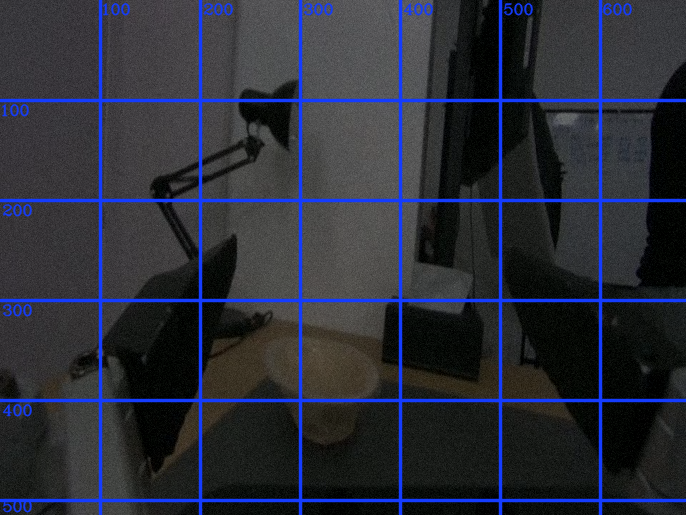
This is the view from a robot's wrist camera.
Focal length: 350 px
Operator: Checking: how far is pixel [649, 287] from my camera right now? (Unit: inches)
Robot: 43.0 inches.
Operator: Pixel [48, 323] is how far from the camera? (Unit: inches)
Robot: 36.4 inches.
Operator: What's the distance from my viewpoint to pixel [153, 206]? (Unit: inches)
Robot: 40.4 inches.
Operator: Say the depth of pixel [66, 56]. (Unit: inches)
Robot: 35.2 inches.
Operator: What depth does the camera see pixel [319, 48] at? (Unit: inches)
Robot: 36.2 inches.
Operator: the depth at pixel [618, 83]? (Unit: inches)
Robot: 95.3 inches.
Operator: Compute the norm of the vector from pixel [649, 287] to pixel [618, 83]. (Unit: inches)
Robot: 76.2 inches.
